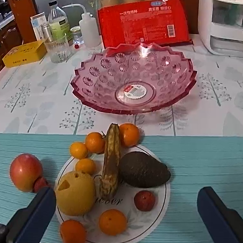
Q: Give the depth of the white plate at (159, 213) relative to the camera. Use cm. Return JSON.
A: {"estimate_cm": 28.9}
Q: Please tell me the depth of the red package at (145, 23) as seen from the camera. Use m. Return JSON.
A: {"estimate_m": 0.536}
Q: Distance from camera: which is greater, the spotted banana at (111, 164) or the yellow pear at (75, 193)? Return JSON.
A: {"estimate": "spotted banana"}
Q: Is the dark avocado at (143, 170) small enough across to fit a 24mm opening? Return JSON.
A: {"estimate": false}
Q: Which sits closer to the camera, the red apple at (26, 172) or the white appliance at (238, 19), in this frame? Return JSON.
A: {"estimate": "red apple"}
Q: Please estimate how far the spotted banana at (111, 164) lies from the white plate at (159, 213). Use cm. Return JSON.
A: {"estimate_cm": 11.3}
